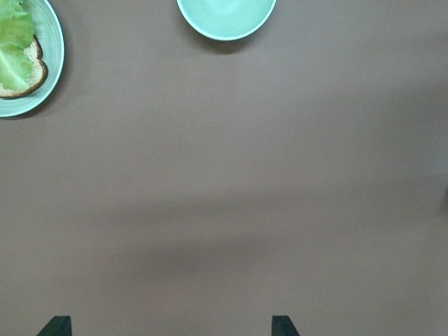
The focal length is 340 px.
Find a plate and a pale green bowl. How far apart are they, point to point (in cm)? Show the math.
Plate: pixel (54, 43), depth ≈ 49.6 cm
Pale green bowl: pixel (226, 7), depth ≈ 48.7 cm
Gap across the image ≈ 25.6 cm
Depth gap = 49.6 - 48.7 = 0.9 cm
Straight-line distance = √(gap across the image² + depth gap²) = √(25.6² + 0.9²) = 25.6 cm
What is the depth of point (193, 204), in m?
0.553
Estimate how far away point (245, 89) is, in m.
0.517
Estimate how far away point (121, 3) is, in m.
0.495
